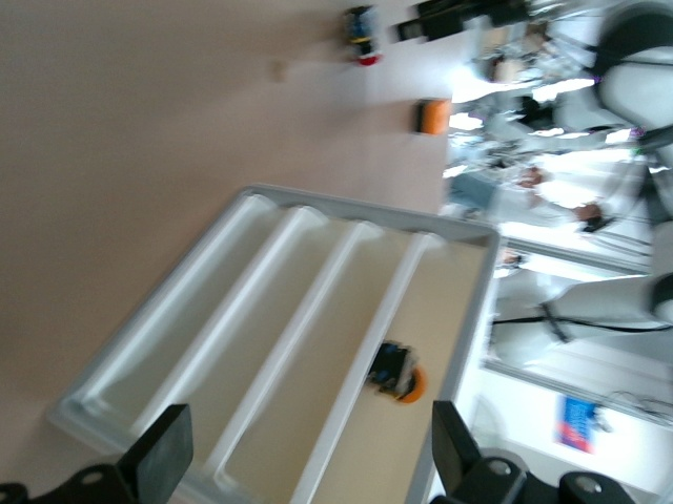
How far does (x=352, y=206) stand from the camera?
16.11 inches

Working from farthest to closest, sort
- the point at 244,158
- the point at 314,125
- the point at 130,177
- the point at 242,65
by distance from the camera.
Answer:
the point at 314,125 → the point at 244,158 → the point at 242,65 → the point at 130,177

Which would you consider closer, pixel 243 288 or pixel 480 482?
pixel 480 482

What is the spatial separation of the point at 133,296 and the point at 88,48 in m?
0.202

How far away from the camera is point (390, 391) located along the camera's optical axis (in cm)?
31.2

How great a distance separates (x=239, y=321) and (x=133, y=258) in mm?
109

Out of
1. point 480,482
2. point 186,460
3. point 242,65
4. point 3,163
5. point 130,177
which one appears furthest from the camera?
point 242,65

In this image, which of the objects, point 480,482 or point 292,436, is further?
point 292,436

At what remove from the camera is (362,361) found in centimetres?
30.3

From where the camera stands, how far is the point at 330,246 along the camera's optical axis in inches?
16.67

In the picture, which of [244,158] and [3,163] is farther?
[244,158]

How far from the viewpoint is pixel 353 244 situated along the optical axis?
403mm

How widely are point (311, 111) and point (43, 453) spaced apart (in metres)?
0.483

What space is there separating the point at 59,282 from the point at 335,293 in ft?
0.726

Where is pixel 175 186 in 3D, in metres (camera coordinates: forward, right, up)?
(0.384, -0.156, 0.066)

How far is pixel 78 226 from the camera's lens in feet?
1.013

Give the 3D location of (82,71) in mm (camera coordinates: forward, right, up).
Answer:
(286, -182, 131)

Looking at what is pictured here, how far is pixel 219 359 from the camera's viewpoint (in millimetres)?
351

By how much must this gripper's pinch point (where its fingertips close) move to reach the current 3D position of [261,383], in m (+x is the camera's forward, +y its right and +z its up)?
(0.140, -0.048, -0.033)

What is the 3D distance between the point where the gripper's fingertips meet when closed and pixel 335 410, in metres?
0.125

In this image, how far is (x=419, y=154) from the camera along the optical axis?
3.657ft

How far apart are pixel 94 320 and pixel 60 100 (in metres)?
0.173

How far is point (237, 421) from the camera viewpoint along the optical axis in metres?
0.288

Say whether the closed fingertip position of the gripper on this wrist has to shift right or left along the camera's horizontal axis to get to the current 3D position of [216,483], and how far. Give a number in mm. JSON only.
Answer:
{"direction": "left", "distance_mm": 70}

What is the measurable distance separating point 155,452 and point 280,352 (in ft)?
0.660

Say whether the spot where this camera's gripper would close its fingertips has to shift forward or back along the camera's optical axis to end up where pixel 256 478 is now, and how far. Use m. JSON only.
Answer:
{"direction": "forward", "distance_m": 0.105}

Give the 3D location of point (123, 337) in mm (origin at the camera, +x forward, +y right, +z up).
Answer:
(358, -191, -72)
